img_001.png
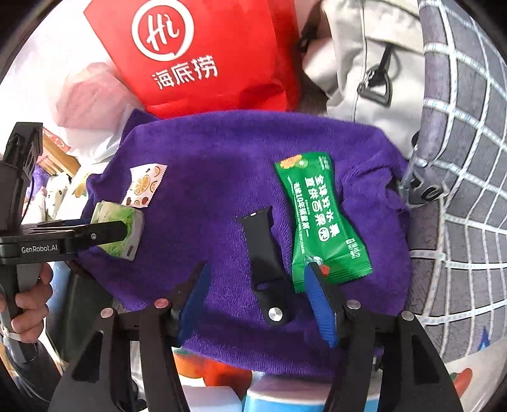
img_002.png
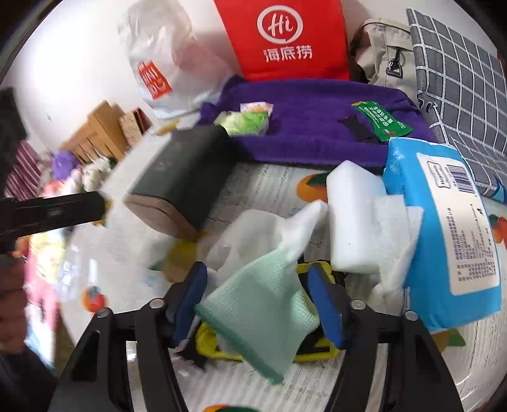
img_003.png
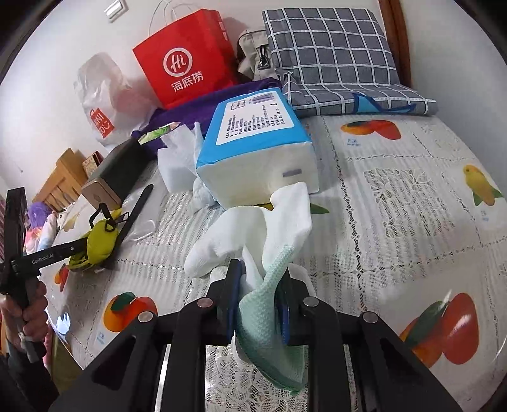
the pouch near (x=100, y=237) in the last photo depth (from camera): 6.9 inches
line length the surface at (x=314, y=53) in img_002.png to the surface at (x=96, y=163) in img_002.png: 50.3 inches
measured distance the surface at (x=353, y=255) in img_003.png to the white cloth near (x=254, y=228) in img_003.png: 2.7 inches
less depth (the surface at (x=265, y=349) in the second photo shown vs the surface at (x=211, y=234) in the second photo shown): The surface at (x=265, y=349) in the second photo shown
